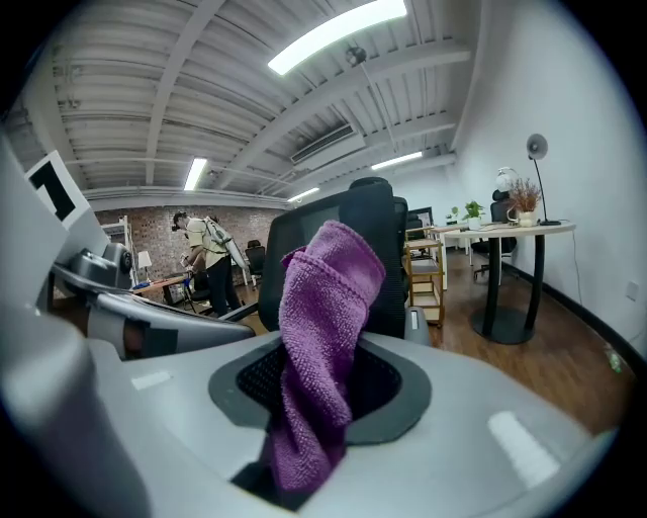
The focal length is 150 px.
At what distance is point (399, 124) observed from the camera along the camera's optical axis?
91.69 inches

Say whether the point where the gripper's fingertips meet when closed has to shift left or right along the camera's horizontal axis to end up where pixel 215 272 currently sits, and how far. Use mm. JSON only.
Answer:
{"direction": "left", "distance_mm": 1345}

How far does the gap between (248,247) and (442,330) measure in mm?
4073

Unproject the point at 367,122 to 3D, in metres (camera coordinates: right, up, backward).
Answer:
(0.913, 2.570, -2.341)

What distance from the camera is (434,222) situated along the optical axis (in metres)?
3.808

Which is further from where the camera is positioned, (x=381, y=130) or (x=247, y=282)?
(x=247, y=282)

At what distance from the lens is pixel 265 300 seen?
513 millimetres

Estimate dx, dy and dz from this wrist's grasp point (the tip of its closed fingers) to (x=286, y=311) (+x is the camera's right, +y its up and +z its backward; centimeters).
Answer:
(-1.0, 2.6, 3.4)

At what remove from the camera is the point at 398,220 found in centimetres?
89.4

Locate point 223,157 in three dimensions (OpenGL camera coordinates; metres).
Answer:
(-2.005, 2.054, -2.556)

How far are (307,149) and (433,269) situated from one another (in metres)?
2.974

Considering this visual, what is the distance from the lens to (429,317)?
1038 millimetres

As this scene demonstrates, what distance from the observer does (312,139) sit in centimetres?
269.5

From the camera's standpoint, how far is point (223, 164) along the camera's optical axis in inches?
110.22

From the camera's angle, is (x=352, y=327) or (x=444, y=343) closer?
(x=352, y=327)

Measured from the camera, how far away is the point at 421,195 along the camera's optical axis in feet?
12.513

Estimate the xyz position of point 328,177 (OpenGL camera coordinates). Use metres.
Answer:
(0.256, 2.568, -4.697)

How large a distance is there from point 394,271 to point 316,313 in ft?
0.975

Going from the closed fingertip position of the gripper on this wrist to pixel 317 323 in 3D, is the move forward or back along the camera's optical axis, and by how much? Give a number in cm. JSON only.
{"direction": "back", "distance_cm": 3.4}

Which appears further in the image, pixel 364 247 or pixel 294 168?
pixel 294 168

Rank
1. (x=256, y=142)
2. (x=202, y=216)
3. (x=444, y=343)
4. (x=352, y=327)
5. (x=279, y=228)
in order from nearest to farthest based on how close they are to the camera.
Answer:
(x=352, y=327)
(x=279, y=228)
(x=444, y=343)
(x=256, y=142)
(x=202, y=216)

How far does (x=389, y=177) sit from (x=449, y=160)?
5.430 ft

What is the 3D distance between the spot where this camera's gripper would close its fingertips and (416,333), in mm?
215

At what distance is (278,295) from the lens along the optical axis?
49.4cm

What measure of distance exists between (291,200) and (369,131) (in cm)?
305.0

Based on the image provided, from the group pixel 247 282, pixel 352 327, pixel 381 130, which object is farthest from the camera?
pixel 247 282

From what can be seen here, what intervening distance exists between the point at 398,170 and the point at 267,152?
3347mm
